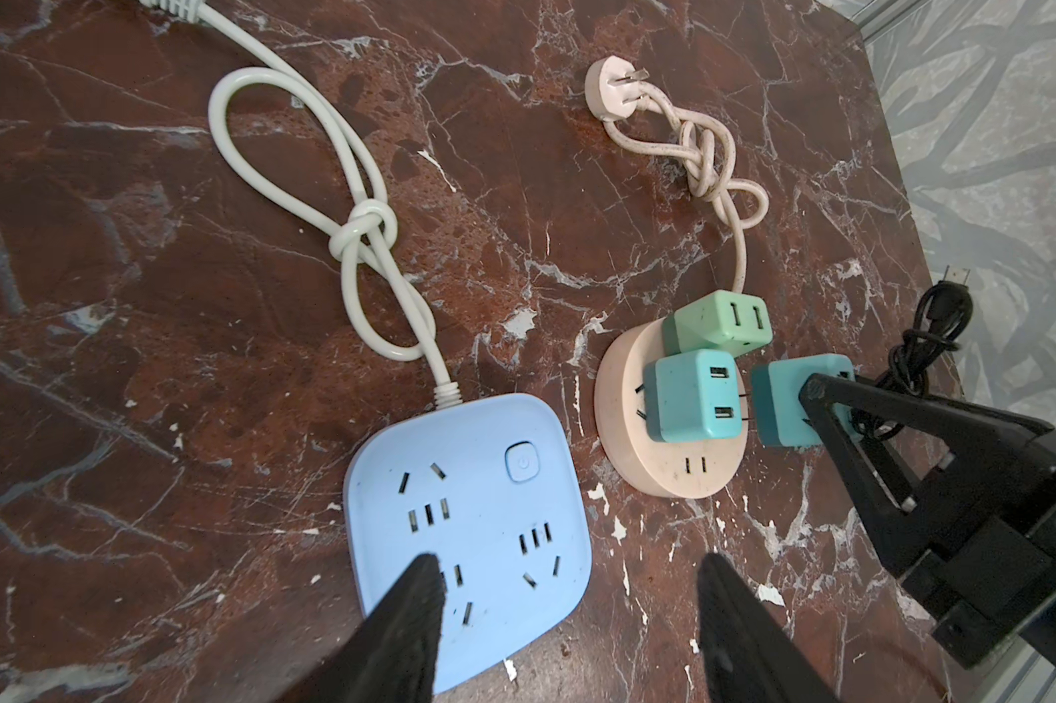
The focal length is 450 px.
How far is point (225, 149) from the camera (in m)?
0.19
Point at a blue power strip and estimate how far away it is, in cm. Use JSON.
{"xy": [470, 528], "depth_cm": 18.8}
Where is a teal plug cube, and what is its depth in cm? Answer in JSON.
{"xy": [783, 408], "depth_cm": 23.1}
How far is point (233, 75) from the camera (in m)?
0.20
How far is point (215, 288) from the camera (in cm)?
18.7
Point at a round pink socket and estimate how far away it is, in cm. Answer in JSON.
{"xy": [670, 455], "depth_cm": 25.1}
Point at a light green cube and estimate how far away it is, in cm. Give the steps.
Location: (713, 328)
Endpoints: (665, 322), (770, 324)
Size in pixels = sqrt((770 - 665)^2 + (324 - 322)^2) = 105 px
Real size: about 5.6 cm
Depth = focal length * real size / size in pixels = 450 * 5.6 / 105 = 24.0 cm
